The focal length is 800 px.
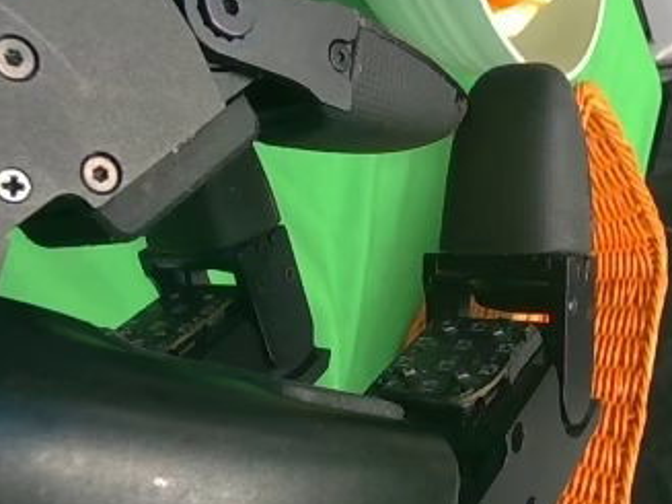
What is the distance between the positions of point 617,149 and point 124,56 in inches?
17.46

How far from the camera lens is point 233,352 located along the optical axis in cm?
16.4

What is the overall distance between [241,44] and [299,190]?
0.838 feet

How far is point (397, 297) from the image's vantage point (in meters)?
0.439

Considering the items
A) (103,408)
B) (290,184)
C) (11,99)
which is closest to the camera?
(103,408)

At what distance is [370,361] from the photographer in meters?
0.417

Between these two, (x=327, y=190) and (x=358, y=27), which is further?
(x=327, y=190)

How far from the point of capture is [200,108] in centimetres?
11.9

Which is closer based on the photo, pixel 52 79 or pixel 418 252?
pixel 52 79

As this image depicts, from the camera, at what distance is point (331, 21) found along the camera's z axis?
0.139m

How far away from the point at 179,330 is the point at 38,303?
13.5 cm

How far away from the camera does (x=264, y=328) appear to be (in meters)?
0.169

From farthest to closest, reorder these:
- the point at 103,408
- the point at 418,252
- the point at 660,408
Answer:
the point at 660,408
the point at 418,252
the point at 103,408

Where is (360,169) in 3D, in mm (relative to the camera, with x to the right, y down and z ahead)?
(14, -42, 415)

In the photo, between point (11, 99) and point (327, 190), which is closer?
point (11, 99)

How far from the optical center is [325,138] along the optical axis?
0.154 meters

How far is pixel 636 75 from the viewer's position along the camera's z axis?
77.2 centimetres

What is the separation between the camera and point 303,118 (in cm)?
14.4

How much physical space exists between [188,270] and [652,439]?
2.819 feet

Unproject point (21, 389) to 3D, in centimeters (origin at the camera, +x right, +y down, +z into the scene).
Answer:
(-2.6, 1.2, 7.3)

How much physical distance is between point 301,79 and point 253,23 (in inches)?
0.48

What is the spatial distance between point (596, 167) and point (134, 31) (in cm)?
44.9

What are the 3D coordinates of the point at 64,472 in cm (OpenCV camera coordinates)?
(-2.3, 1.9, 7.2)
